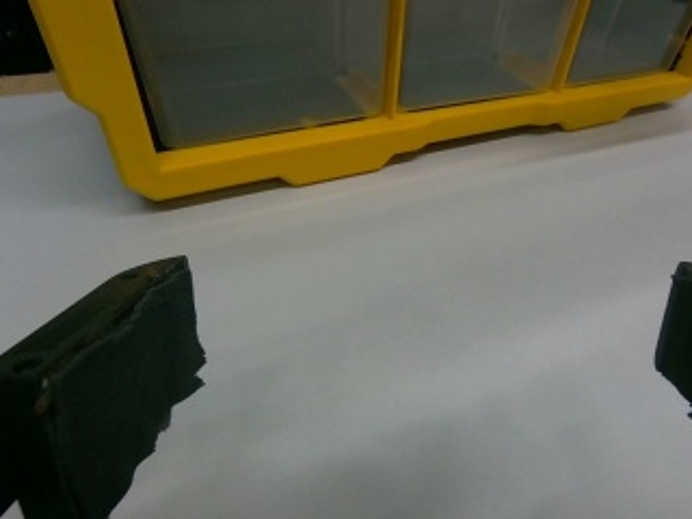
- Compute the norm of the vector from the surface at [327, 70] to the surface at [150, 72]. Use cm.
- approx 7.8 centimeters
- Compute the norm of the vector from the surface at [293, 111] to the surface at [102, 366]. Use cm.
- approx 18.7 centimeters
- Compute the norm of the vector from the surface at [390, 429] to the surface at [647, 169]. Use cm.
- approx 23.6 centimeters
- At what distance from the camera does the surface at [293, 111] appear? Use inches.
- Close to 9.1 inches.
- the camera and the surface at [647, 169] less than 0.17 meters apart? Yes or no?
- no
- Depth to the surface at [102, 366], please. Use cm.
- 6.7 centimeters from the camera.
